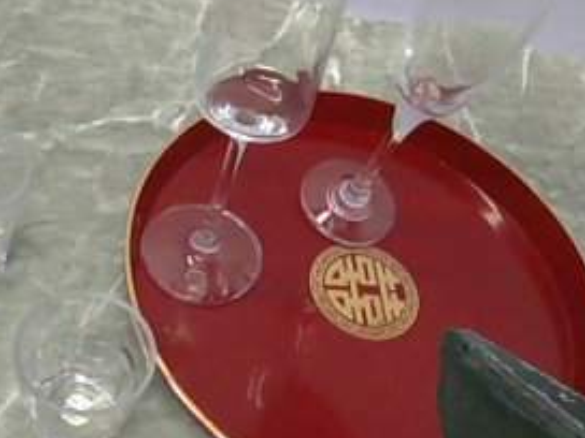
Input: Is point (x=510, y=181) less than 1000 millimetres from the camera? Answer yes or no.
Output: Yes
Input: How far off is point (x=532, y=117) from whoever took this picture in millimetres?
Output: 688
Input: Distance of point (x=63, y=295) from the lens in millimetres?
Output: 465
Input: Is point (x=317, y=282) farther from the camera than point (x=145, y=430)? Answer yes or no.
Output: Yes
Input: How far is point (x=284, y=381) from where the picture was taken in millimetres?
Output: 470
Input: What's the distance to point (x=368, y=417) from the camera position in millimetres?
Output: 470
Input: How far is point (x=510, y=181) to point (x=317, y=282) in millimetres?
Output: 171
